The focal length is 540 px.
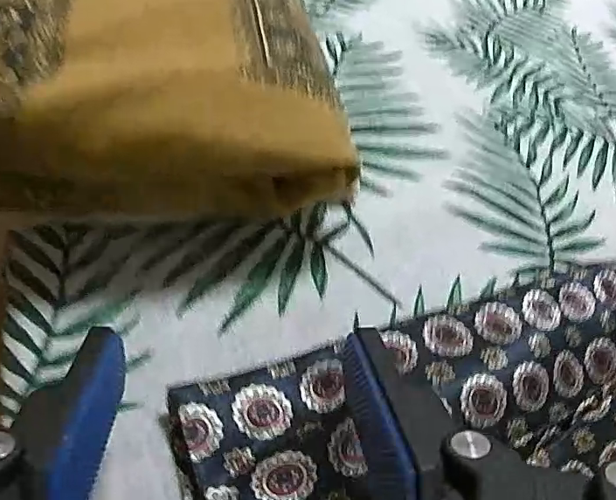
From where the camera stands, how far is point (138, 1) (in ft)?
0.516

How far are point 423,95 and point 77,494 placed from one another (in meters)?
0.228

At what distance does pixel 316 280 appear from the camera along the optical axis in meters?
0.176

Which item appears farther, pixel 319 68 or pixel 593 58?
pixel 593 58

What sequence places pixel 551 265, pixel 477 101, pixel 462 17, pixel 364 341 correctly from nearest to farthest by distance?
pixel 364 341 → pixel 551 265 → pixel 477 101 → pixel 462 17

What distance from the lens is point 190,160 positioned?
144 millimetres

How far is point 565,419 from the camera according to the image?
0.147 m

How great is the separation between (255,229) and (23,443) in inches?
4.75

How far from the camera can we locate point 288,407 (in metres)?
0.136

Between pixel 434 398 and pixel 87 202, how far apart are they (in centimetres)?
11.3

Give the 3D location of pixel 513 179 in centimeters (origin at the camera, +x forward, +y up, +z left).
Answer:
(22.4, 2.9, -9.1)

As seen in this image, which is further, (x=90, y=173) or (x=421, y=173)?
(x=421, y=173)

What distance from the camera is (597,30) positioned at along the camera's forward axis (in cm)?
35.8

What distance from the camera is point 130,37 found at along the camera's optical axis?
0.480 ft

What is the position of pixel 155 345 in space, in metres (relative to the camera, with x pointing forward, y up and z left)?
(0.151, -0.029, 0.044)

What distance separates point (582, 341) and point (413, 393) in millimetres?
104

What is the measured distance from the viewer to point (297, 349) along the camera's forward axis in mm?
160
